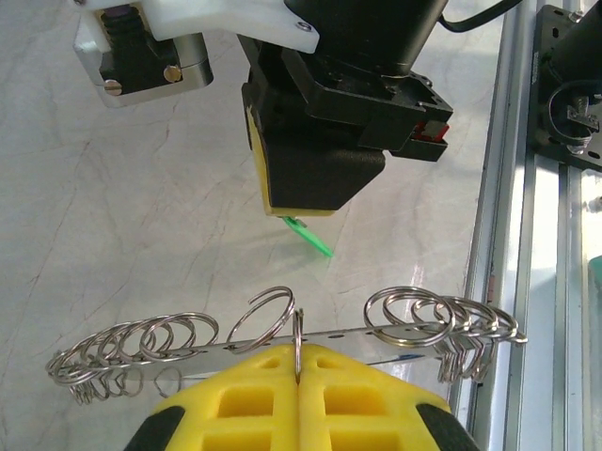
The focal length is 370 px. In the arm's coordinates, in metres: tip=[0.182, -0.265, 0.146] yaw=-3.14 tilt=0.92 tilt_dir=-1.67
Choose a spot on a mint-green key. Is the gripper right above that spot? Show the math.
Mint-green key: at (309, 236)
Where the gripper would land: (267, 390)
Gap right in the picture ~ 0.024 m
Gap up in the picture ~ 0.092 m
Picture right, in the arm's axes = (cos(yaw), sin(yaw)) = (cos(-3.14), sin(-3.14)) = (-1.000, -0.002)
Picture up, in the arm's axes = (-sin(yaw), cos(yaw)) = (0.002, -1.000)
Move = gap right * picture right + gap up * picture up = 0.024 * (-1.000, -0.002) + 0.092 * (0.002, -1.000) = (-0.024, -0.092) m
New position = tip + move = (0.182, -0.265) + (-0.024, -0.092) = (0.158, -0.357) m
Length of the move = sqrt((-0.024)**2 + (-0.092)**2) = 0.095 m
Lined up (within 0.02 m)? 0.095 >= 0.02, so no
